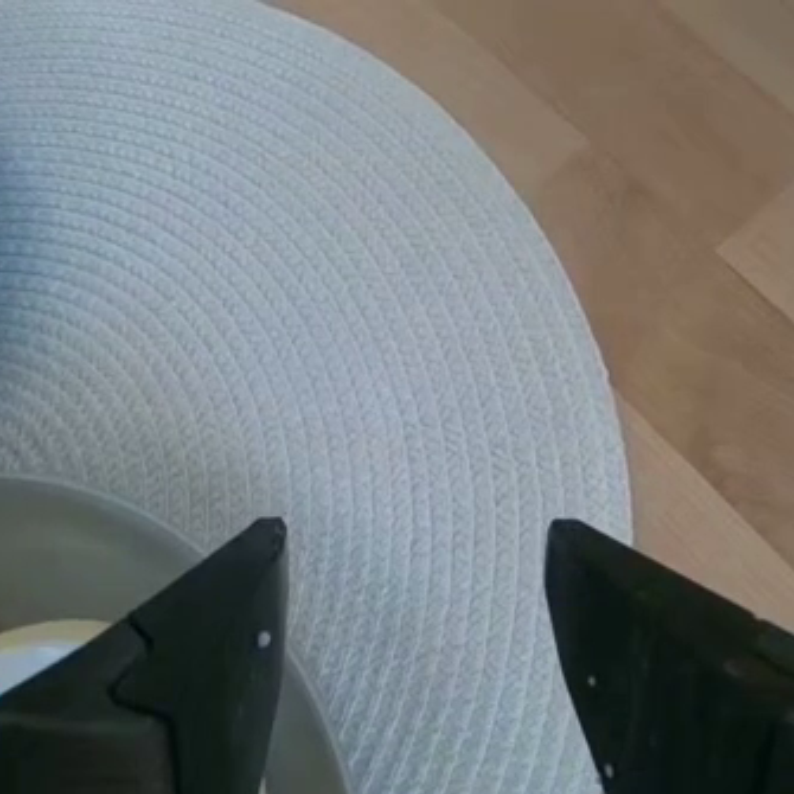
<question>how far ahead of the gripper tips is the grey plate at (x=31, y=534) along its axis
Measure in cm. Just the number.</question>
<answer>8.2</answer>
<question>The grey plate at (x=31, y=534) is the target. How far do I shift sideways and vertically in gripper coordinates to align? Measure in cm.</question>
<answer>9.8 left, then 4.0 down</answer>
